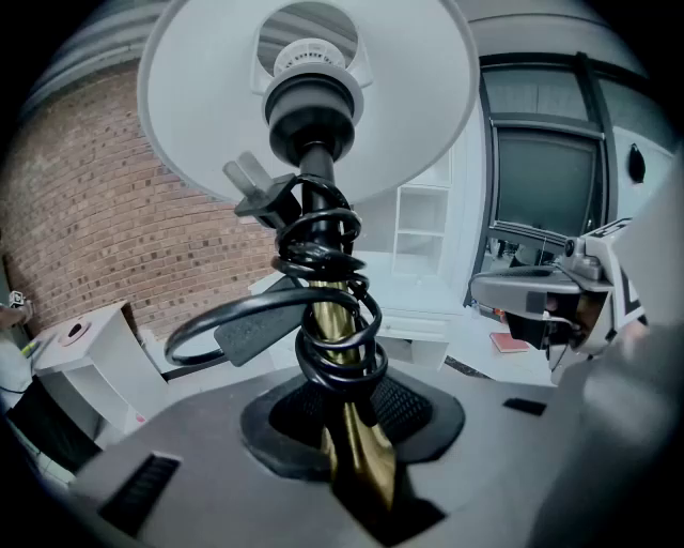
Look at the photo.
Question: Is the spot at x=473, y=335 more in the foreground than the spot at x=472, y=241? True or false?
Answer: false

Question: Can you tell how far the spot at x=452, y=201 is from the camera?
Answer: I'd say 27.5 inches.

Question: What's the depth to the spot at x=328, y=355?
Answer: Roughly 2.9 inches.

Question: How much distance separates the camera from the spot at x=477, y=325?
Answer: Its depth is about 42.9 inches.

